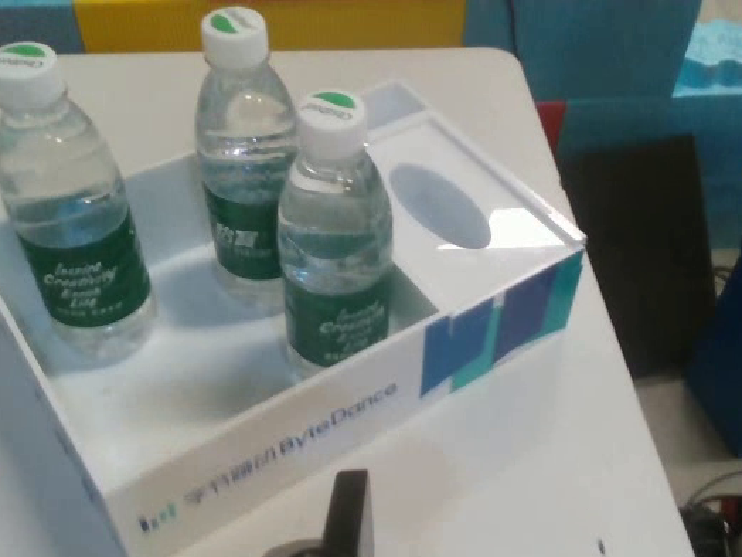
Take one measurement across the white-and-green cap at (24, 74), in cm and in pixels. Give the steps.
Real span ≈ 3.2 cm
Edge pixels: (16, 43), (34, 107)
Apparent span = √((34 − 16)² + (107 − 43)²) = 66 px
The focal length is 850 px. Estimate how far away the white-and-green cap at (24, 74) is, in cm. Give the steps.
Depth = focal length × real span ÷ apparent span = 850 × 3.2 ÷ 66 = 41.2 cm
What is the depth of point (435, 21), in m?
1.03
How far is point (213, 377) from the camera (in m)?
0.52
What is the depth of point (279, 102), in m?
0.46
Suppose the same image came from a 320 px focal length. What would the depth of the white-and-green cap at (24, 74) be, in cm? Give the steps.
Depth = focal length × real span ÷ apparent span = 320 × 3.2 ÷ 66 = 15.5 cm
